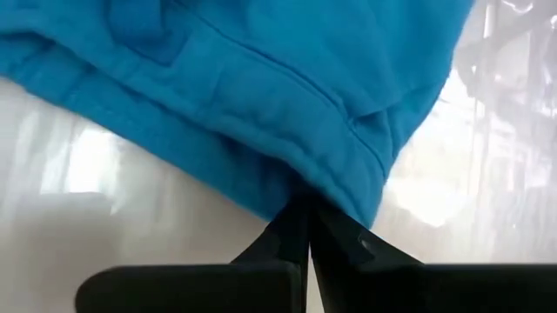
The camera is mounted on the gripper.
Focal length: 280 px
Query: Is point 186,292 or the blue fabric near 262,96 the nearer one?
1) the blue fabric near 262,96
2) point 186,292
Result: 2
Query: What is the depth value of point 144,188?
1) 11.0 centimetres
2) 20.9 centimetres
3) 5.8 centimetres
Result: 1
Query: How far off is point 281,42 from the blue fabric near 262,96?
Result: 2.6 centimetres.
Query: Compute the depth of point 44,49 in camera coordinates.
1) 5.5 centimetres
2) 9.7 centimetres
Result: 2
